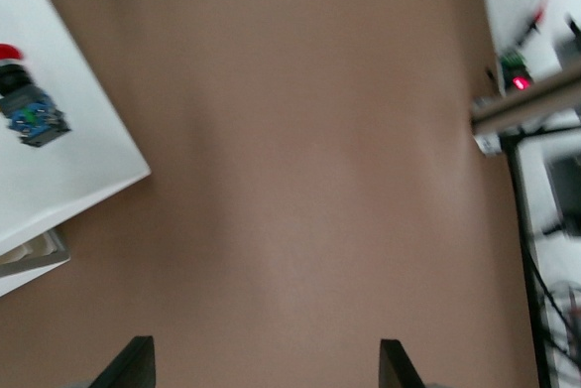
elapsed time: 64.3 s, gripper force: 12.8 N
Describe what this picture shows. A brown floor seen from above lies between the corner of a white surface holding a small device with a red top and a blurry area of cables and equipment, with two dark gripper fingers at the bottom edge.
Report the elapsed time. The elapsed time is 64.3 s.
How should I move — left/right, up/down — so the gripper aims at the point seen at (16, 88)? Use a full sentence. For the TCP to aim directly at the point seen at (16, 88), the required in-plane correction is 21.2 cm to the left and 13.9 cm up.
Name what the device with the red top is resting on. The white surface
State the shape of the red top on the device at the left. It is rounded, like a dome.
